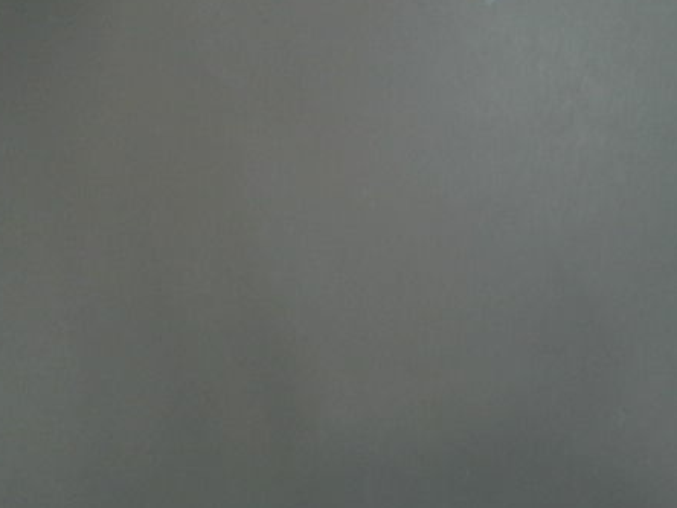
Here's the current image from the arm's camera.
Operator: Answer this for the image: the point at x=574, y=461 closer to the camera than the point at x=150, y=452? Write 1 for yes and 0 for no.
Robot: 1
Operator: Answer this for the image: the point at x=532, y=462 closer to the camera than the point at x=166, y=316? Write 1 for yes and 0 for no.
Robot: 1
Operator: Any idea how far the point at x=624, y=46 is from the point at x=532, y=462? Reply in plain English.
Robot: The straight-line distance between the point at x=624, y=46 and the point at x=532, y=462 is 15.4 centimetres.
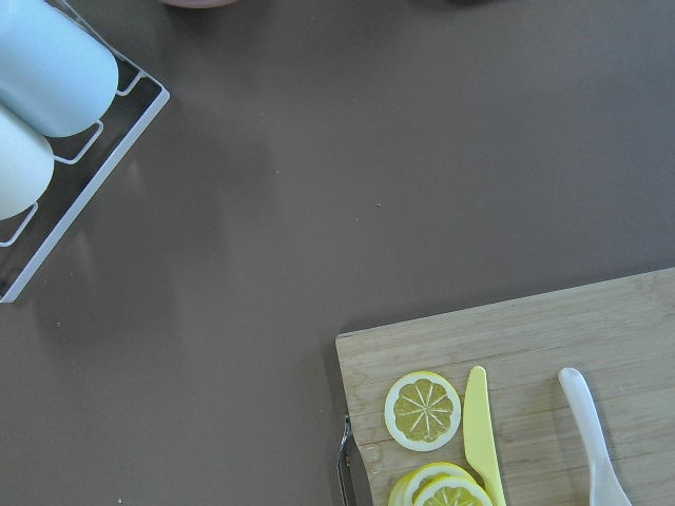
Operator: Any idea how far the point at x=344, y=37 is from the point at x=366, y=471? Reply in plain English.
Robot: The straight-line distance between the point at x=344, y=37 and the point at x=366, y=471 is 36.1 centimetres.
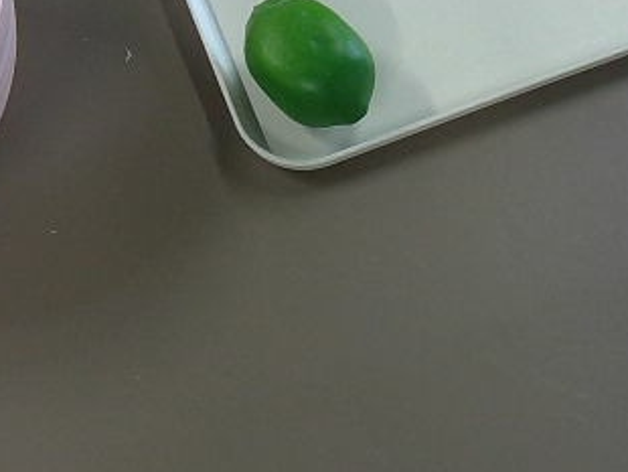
Operator: Any idea how far the point at x=126, y=410 is from the point at x=564, y=39? Reply in plain English.
Robot: The straight-line distance between the point at x=126, y=410 and the point at x=564, y=39 is 27.5 centimetres.
